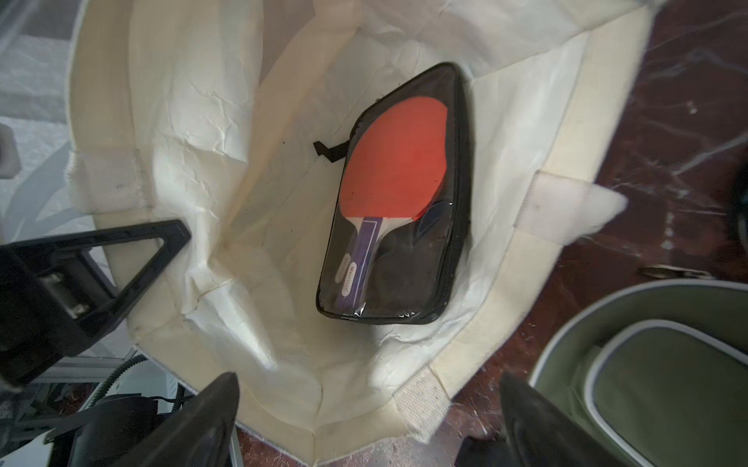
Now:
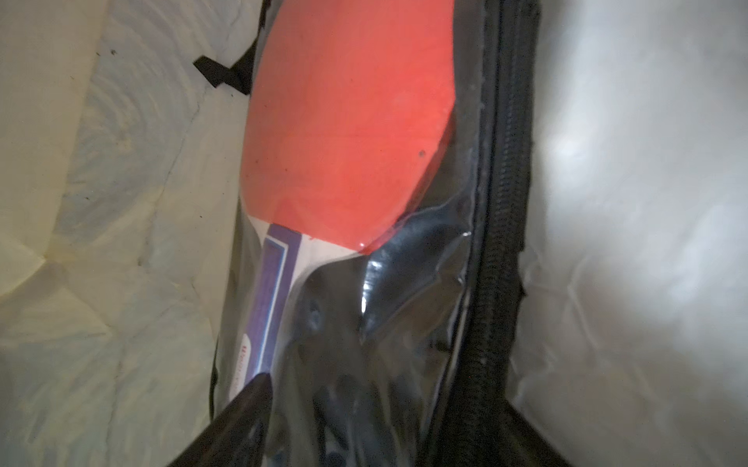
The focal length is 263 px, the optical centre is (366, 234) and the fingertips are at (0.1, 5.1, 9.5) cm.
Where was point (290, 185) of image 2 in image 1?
[375, 199]
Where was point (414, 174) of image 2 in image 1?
[433, 188]
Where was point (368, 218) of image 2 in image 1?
[416, 206]
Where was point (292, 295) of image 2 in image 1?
[379, 240]
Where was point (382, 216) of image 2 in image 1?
[422, 205]
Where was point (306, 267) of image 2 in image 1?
[386, 229]
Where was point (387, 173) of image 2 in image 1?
[421, 189]
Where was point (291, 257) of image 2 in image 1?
[378, 226]
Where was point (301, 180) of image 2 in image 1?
[381, 197]
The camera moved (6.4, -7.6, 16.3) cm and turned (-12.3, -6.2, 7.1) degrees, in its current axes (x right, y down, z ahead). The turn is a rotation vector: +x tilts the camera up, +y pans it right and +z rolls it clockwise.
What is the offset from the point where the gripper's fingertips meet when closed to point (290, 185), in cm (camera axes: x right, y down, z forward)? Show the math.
Match in image 1: (375, 199)
Lens distortion: small
Corrected for the turn = (375, 199) rotated by (12.3, 6.2, -7.1) degrees = (397, 136)
Shift in x = 397 - 290 = 107 px
Pixels from centre = 397 - 366 = 31 px
Depth = (focal length * move right - pixels from centre * move ahead) / shift = (263 * 6.4 - 31 * 16.3) / 107 = (1683.2 - 505.3) / 107 = 1177.9 / 107 = 11.0 cm
Right of the camera: about -3.2 cm
Down from the camera: about -1.9 cm
Offset = (right, down, depth) - fingertips = (-3.2, -1.9, 11.0) - (0.1, 5.1, 9.5) = (-3.3, -7.0, 1.5) cm
Between the fingers? no
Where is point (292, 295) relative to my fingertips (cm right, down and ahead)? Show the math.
Match in image 1: (379, 240)
Lens distortion: small
Corrected for the turn = (379, 240) rotated by (12.3, 6.2, -7.1) degrees = (405, 179)
Shift in y = 179 - 295 = -116 px
Pixels from centre = 179 - 234 = -55 px
Depth = (focal length * move down - pixels from centre * move ahead) / shift = (263 * (-7.6) - (-55) * 16.3) / (-116) = (-1998.8 - (-896.5)) / (-116) = -1102.3 / (-116) = 9.5 cm
Right of the camera = (x - centre x) * depth / focal length = (292 - 366) * 9.5 / 263 = -2.7 cm
Down from the camera = (y - centre y) * depth / focal length = (295 - 234) * 9.5 / 263 = 2.2 cm
Offset = (right, down, depth) - fingertips = (-2.7, 2.2, 9.5) - (0.1, 5.1, 9.5) = (-2.8, -2.9, 0.0) cm
Between the fingers? no
